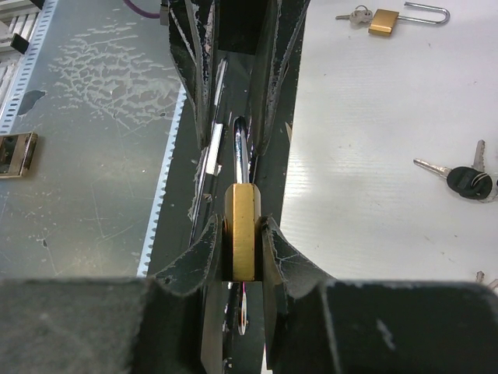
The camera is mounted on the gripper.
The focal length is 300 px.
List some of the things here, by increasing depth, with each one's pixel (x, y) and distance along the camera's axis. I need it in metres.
brown metal block: [242, 201], 0.123 m
key with black head: [473, 182], 0.281 m
small silver key: [478, 164], 0.294 m
small silver key: [443, 172], 0.301 m
brown metal block: [383, 22], 0.356 m
small silver key: [361, 14], 0.374 m

